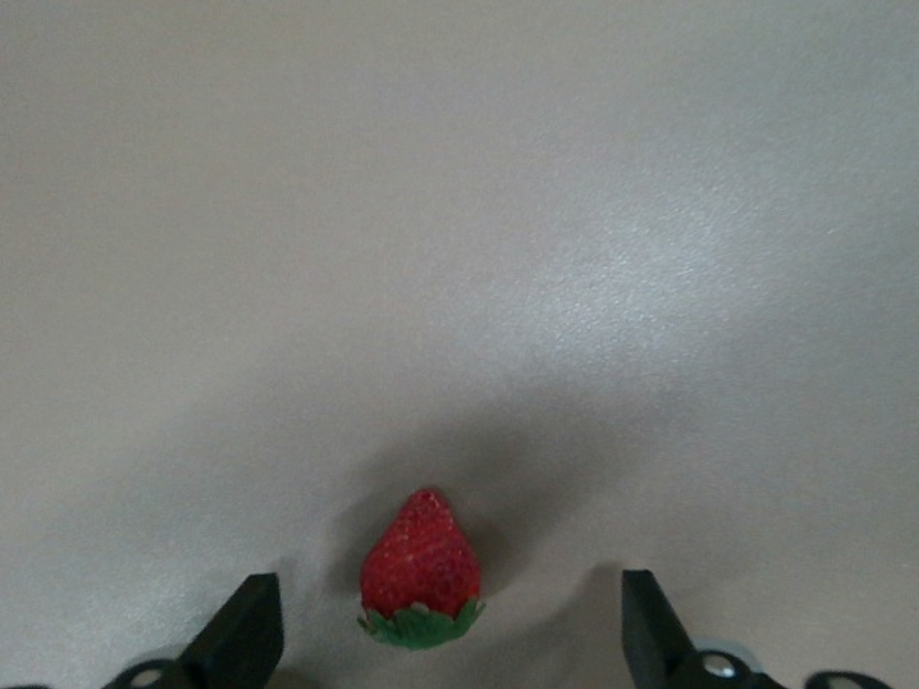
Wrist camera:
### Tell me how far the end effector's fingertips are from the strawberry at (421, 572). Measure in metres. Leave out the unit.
0.026

